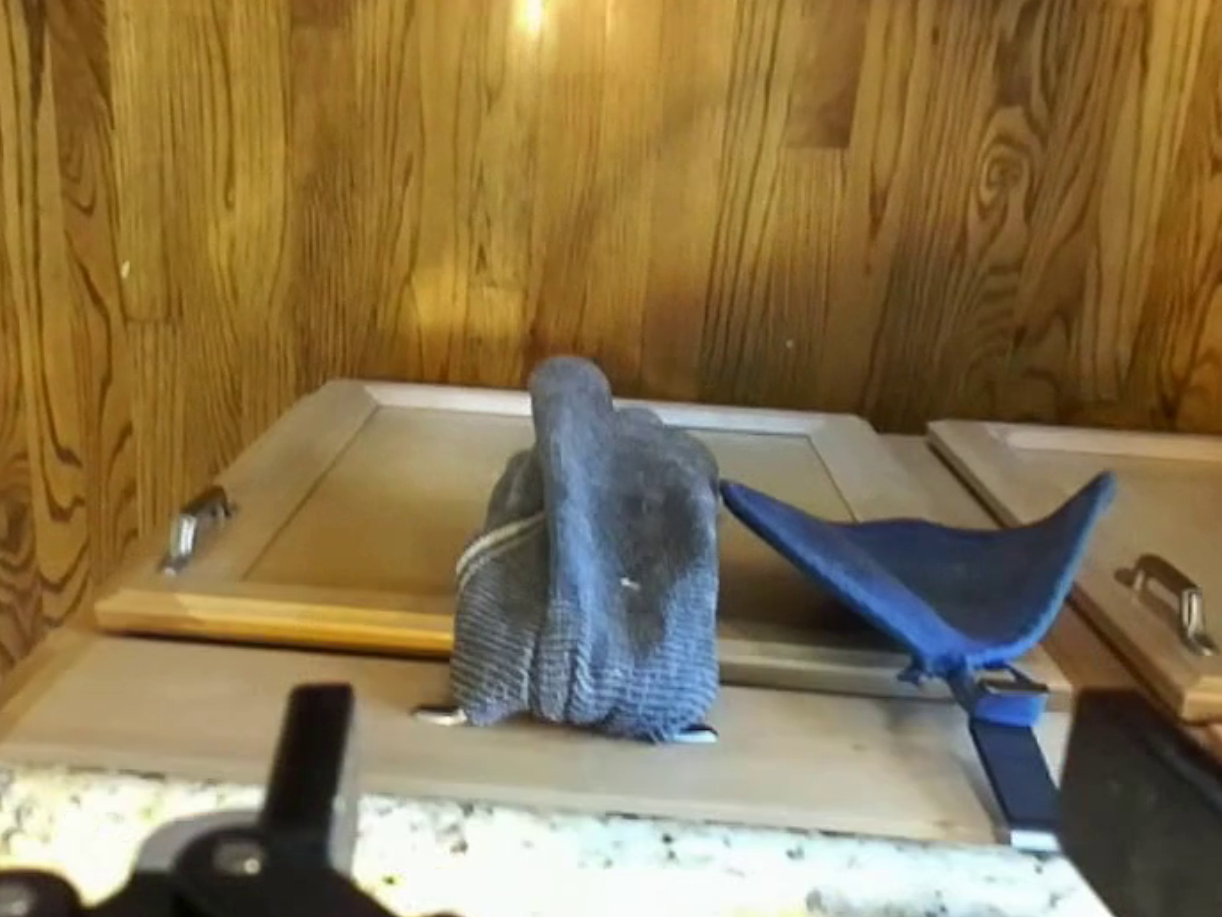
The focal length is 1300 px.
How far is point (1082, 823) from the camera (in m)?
0.156
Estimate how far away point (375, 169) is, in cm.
126.0
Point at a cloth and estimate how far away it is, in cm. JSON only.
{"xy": [585, 571], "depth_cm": 56.5}
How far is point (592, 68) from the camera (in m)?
1.203
